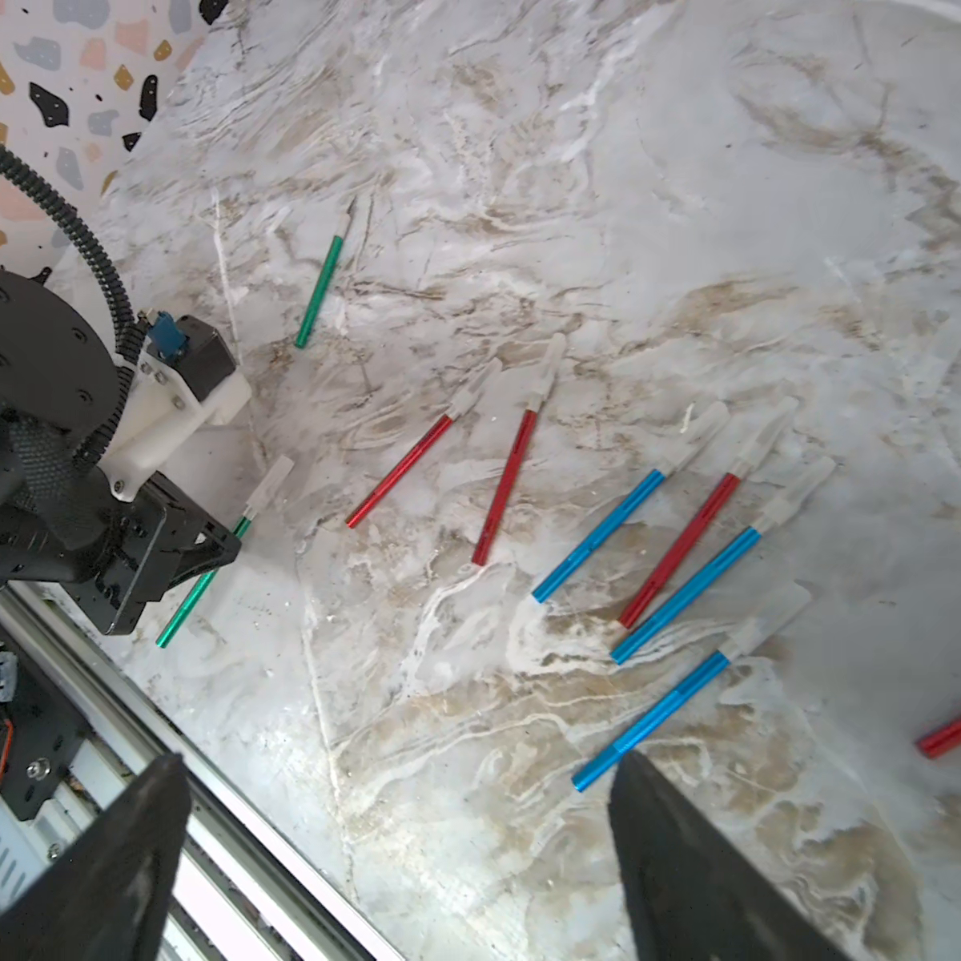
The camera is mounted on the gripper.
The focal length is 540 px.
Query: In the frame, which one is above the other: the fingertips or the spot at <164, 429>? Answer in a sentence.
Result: In the frame, the spot at <164, 429> is above the fingertips.
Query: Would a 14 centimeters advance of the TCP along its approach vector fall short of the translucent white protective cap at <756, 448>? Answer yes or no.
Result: Yes
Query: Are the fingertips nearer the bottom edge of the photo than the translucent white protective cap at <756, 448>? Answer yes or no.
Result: Yes.
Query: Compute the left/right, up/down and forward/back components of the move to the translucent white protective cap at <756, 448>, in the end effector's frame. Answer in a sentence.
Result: The TCP reaches the translucent white protective cap at <756, 448> after a tool-frame translation of 18.5 centimeters to the right, 2.6 centimeters down and 19.8 centimeters forward.
